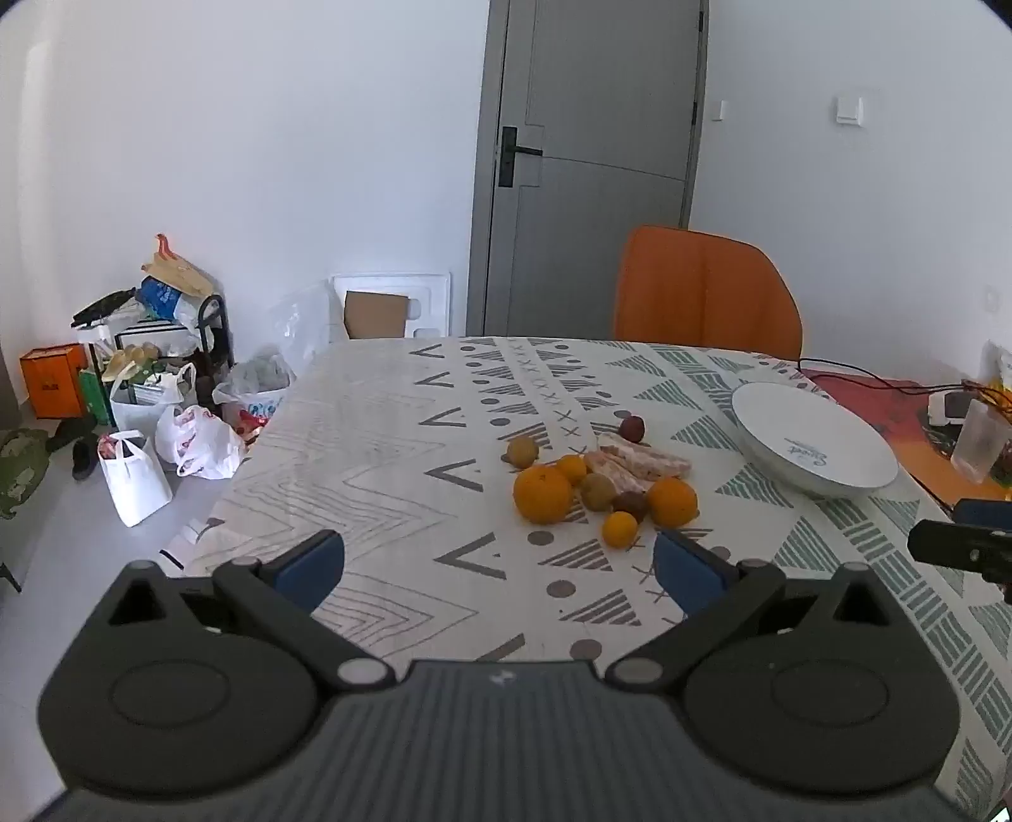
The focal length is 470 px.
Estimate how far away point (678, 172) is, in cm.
162.6
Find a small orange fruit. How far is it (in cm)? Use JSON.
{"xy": [543, 492], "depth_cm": 31.9}
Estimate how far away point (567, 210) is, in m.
1.663
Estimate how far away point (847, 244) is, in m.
0.933
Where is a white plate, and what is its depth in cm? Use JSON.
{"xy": [820, 446], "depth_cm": 43.9}
